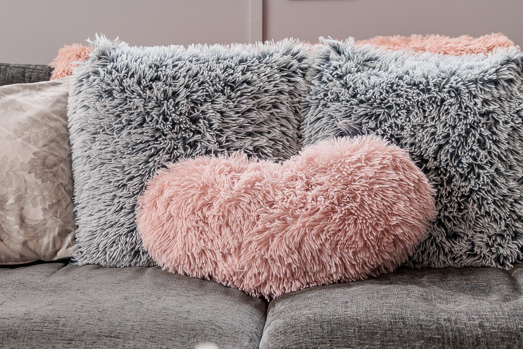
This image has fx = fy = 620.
What distance is there between the sofa backrest at (8, 71) and the spot at (473, 102)? Answer in a sentence.
distance from the sofa backrest at (8, 71) to the spot at (473, 102) is roughly 94.3 cm
What distance is there between the blue-grey shaggy cushion at (445, 137) and the pink fluffy cushion at (287, 215)? Answer in a sentence.
distance from the blue-grey shaggy cushion at (445, 137) to the pink fluffy cushion at (287, 215) is roughly 31.3 cm
What distance is there between the spot at (32, 258) and the spot at (176, 110)? Answer in a sentence.
distance from the spot at (32, 258) to the spot at (176, 110) is roughly 37.6 cm
what's the gap in depth from the spot at (196, 186) to the sofa backrest at (8, 71)
Answer in a sentence.
The depth of the sofa backrest at (8, 71) exceeds that of the spot at (196, 186) by 37.3 cm.
Tell me the distance from the viewpoint to the blue-grey shaggy cushion at (445, 137). Answer in a sentence.
From where the picture was taken, the blue-grey shaggy cushion at (445, 137) is about 102.4 cm away.
Give me the depth of the pink fluffy cushion at (287, 215). Answer in a sentence.
The pink fluffy cushion at (287, 215) lies at roughly 93.0 cm from the camera.
